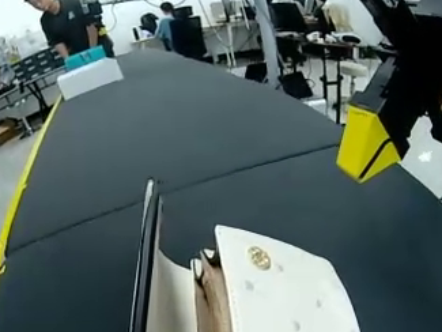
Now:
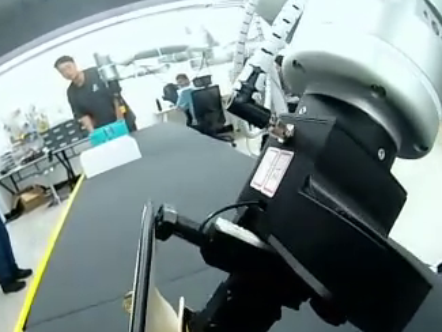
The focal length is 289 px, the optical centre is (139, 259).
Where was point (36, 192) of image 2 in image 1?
[7, 125]
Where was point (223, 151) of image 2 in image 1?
[212, 72]
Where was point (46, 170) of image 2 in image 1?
[18, 102]
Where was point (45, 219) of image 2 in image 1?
[17, 151]
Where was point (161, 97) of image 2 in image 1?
[138, 26]
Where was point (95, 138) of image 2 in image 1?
[72, 63]
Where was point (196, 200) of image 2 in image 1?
[189, 115]
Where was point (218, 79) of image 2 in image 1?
[200, 10]
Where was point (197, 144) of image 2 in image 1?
[183, 65]
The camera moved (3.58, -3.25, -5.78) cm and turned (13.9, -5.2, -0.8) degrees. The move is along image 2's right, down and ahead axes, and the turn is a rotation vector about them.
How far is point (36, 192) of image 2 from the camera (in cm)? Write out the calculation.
Match in image 1: (7, 125)
Lens distortion: too large to triangulate
Estimated depth ≈ 535.7 cm
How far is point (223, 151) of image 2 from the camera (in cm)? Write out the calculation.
Match in image 1: (212, 72)
Lens distortion: too large to triangulate
Estimated depth ≈ 108.5 cm
